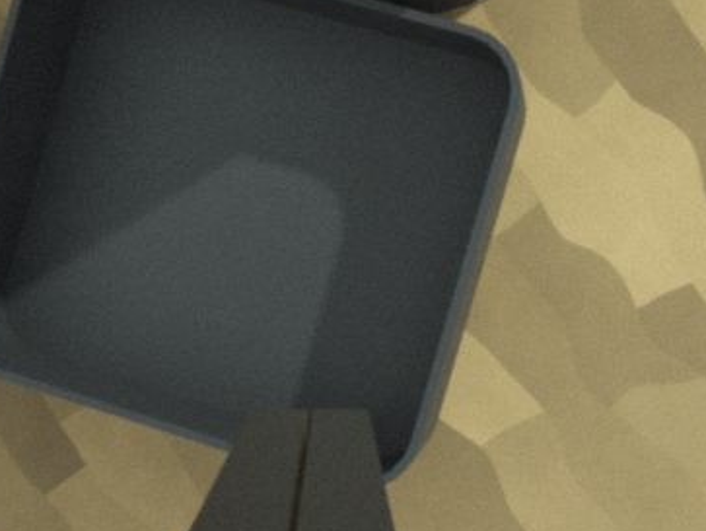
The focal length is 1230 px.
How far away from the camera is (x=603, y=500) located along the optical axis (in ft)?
1.16

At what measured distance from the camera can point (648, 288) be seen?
351 millimetres

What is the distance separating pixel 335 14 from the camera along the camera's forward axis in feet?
1.15

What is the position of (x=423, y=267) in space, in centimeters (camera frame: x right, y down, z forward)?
(2.0, 0.1, 35.9)

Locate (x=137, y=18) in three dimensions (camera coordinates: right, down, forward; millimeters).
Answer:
(-65, -74, 374)

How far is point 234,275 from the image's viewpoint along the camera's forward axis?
1.210ft

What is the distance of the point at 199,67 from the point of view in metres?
0.37

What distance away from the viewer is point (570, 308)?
0.35 metres

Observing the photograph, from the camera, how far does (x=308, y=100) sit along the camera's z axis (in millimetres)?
365

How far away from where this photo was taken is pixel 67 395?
1.103 ft
